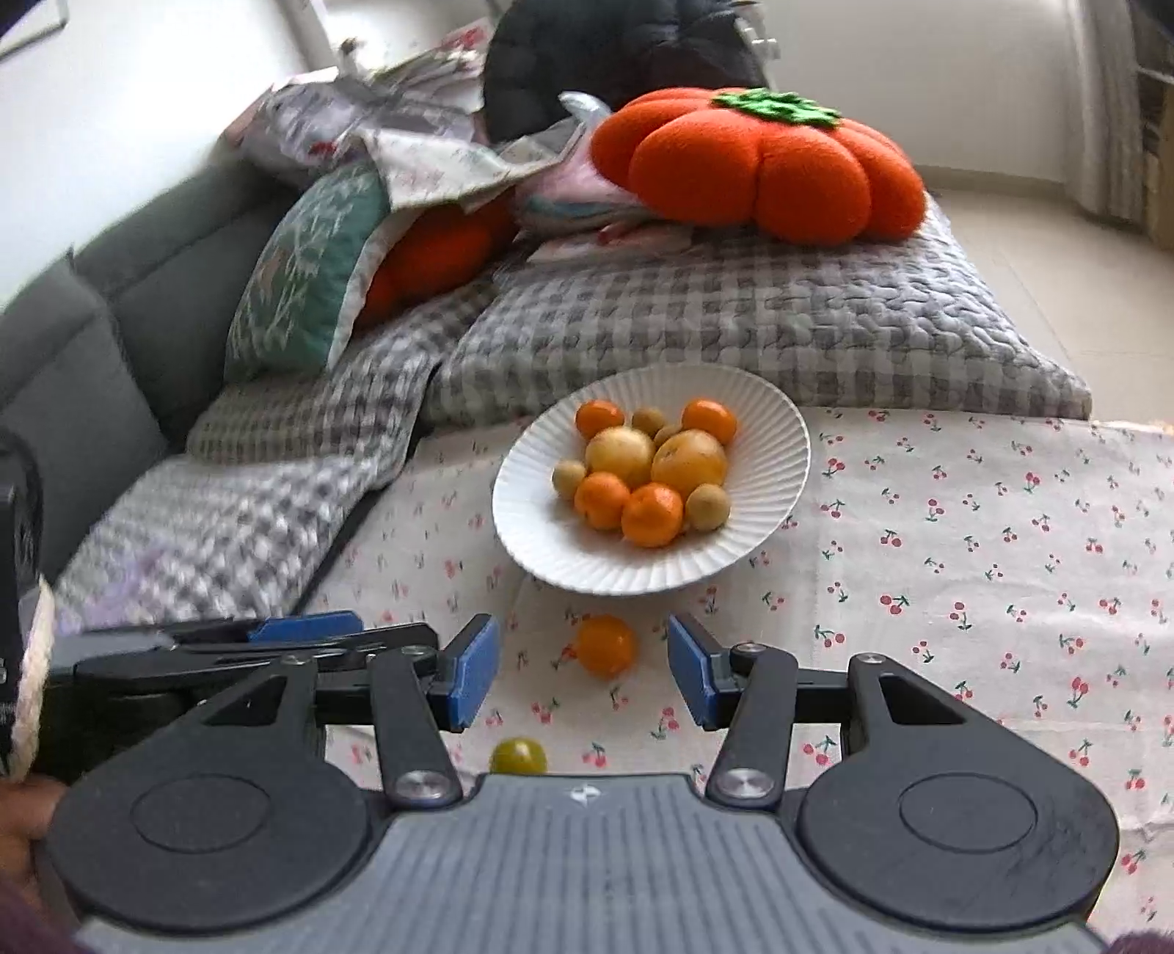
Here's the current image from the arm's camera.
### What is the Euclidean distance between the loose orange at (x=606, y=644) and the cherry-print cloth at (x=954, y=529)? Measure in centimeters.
22.9 centimeters

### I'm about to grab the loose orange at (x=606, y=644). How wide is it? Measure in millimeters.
38 millimeters

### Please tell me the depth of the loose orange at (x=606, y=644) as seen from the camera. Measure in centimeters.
28.8 centimeters

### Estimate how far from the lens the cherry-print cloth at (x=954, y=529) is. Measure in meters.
0.285 meters

